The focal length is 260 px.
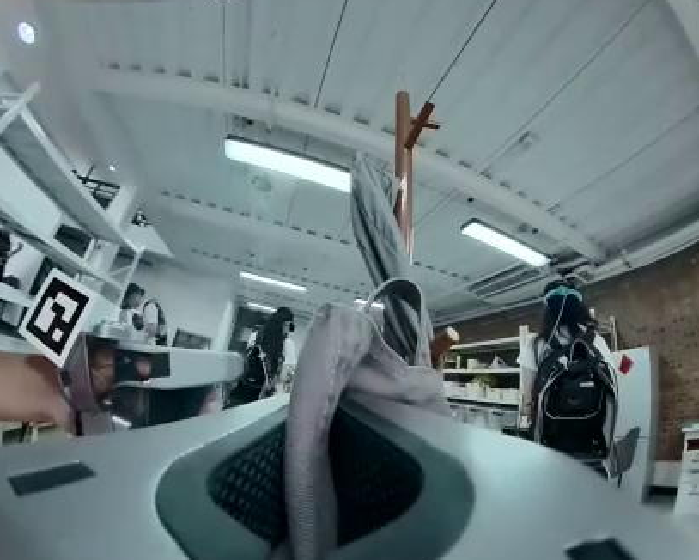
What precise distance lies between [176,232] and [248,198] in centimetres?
199.7

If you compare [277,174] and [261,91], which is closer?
[261,91]

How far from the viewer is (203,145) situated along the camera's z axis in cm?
211.5

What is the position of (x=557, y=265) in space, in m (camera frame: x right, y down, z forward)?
(2.899, -0.141, 3.137)

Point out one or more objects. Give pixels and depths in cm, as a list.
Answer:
- stand [404, 167]: 41.9 cm

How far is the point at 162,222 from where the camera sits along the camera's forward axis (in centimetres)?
348.6

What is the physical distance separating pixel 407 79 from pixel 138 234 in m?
5.308

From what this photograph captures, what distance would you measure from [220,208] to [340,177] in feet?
7.115

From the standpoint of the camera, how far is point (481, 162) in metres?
1.980

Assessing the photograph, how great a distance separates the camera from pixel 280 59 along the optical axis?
1335 millimetres

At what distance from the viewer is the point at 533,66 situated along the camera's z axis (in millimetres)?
1126

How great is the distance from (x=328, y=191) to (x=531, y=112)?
1959 mm

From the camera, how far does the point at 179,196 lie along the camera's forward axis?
2996mm

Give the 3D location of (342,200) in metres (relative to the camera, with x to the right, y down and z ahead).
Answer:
(-0.068, -0.868, 2.731)

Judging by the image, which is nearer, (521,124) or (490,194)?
(521,124)

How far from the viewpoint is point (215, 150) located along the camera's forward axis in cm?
218.0

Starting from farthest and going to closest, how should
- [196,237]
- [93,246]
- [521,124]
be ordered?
[196,237] → [93,246] → [521,124]

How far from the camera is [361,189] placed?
0.342 meters
